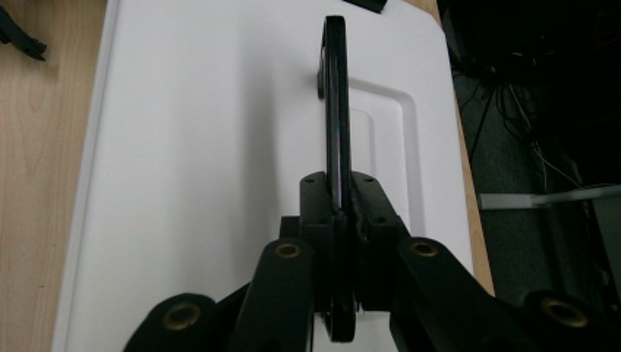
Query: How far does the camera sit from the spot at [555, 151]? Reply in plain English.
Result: Roughly 171.7 centimetres.
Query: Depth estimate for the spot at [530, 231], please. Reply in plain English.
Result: Approximately 148.8 centimetres.
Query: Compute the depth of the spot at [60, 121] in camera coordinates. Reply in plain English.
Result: It's 25.1 centimetres away.
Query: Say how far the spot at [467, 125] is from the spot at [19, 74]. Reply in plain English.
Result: The distance is about 157.0 centimetres.
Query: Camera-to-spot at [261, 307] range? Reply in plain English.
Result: Somewhere near 5.5 centimetres.
